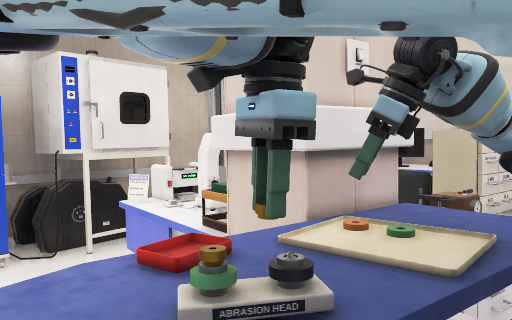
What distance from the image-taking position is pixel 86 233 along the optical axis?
3.907 metres

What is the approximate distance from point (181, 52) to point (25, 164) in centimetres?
523.9

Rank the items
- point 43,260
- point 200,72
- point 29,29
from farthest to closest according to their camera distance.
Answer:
point 43,260, point 200,72, point 29,29

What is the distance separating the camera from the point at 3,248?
137.29 inches

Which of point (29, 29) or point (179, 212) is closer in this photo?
point (29, 29)

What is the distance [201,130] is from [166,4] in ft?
20.160

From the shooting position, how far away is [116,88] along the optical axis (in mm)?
4064

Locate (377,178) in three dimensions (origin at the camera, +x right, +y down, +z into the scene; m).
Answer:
(0.336, 0.051, 1.093)

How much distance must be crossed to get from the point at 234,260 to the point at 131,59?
5374mm

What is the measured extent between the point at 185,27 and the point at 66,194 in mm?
4373

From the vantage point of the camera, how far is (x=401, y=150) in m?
4.392

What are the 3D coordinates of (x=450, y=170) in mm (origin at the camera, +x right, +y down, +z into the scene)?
(893, 48, 1813)

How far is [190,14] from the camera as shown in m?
0.091

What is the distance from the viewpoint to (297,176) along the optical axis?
0.962 metres

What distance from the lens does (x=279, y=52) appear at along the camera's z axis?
0.400 meters

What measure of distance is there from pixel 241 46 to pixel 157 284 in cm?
36.0

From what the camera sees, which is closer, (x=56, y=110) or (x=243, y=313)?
(x=243, y=313)

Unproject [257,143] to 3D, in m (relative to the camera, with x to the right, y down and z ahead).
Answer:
(0.002, -0.019, 0.448)

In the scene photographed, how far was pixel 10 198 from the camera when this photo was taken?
15.393 feet

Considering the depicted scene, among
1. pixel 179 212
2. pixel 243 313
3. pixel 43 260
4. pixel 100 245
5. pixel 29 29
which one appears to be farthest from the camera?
pixel 100 245

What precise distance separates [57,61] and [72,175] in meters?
1.815

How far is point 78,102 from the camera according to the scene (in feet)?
12.520

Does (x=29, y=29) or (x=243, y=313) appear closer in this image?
(x=29, y=29)
